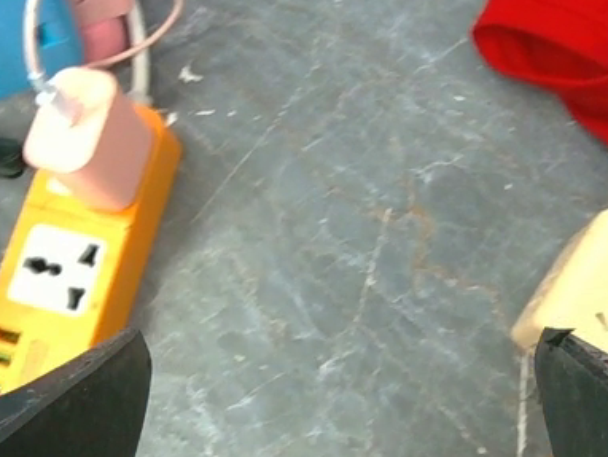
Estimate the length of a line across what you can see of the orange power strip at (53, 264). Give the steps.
Physical size ~ 5.5 cm
Endpoints: (8, 247), (134, 294)
Size in pixels = sqrt((134 - 8)**2 + (294 - 247)**2) = 134 px
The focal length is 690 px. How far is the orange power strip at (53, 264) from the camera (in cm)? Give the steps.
Depth = focal length * physical size / size in pixels = 690 * 5.5 / 134 = 28.3 cm
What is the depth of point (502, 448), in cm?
29.9
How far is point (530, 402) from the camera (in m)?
0.303
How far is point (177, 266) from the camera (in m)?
0.321
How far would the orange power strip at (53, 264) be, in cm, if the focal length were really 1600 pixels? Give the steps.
Depth = focal length * physical size / size in pixels = 1600 * 5.5 / 134 = 65.7 cm
